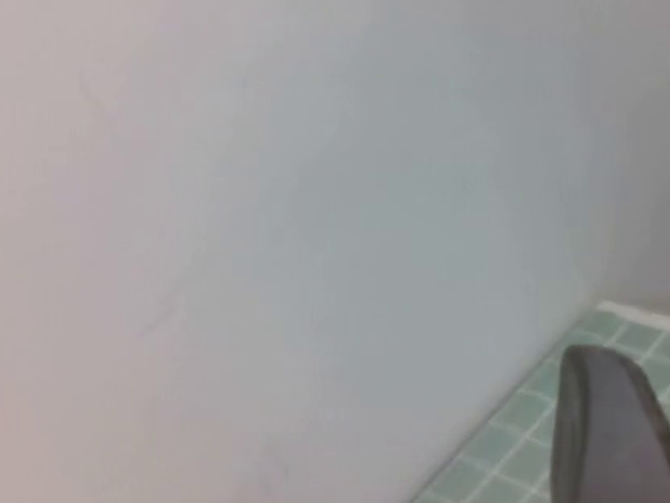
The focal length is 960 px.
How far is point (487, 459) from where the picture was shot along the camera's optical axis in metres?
0.818

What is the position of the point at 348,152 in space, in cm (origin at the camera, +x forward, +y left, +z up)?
(66.8, -0.9, 6.9)

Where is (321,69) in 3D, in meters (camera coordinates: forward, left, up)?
(0.636, 0.009, 0.121)

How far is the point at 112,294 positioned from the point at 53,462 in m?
0.100

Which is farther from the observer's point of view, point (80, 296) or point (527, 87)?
point (527, 87)

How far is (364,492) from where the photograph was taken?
75.6cm

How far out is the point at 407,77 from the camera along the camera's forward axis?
692 millimetres

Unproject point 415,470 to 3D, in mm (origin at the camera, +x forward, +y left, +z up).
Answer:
(793, -66, -179)

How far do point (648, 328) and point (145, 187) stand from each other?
539mm

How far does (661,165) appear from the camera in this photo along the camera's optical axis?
3.136 feet

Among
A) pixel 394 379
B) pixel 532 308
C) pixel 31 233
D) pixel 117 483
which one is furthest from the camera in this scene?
pixel 532 308

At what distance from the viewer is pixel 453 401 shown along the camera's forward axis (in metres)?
0.808

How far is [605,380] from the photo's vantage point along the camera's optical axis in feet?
0.325

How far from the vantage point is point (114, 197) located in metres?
0.554

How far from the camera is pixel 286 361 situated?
669 mm

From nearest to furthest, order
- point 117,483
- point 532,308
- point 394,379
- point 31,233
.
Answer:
point 31,233 → point 117,483 → point 394,379 → point 532,308

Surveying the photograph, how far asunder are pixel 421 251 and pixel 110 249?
26.6 cm

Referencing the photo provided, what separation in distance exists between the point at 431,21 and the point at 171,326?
290 millimetres

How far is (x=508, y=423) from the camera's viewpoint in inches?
33.25

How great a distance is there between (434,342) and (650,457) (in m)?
0.697

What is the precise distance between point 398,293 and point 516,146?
0.168m

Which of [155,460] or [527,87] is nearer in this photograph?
[155,460]

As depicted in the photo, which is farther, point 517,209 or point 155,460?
point 517,209
